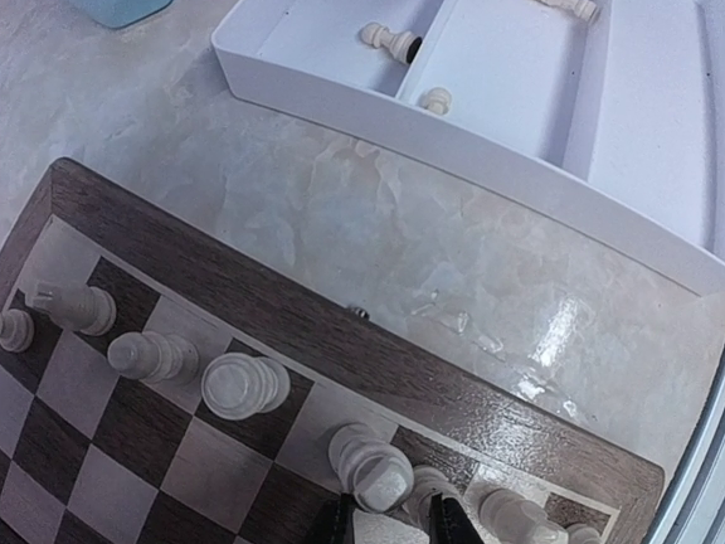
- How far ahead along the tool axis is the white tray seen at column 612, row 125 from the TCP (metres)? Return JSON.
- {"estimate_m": 0.156}
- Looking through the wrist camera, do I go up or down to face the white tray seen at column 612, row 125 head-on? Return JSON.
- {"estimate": "up"}
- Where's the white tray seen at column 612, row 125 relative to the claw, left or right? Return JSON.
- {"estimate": "right"}
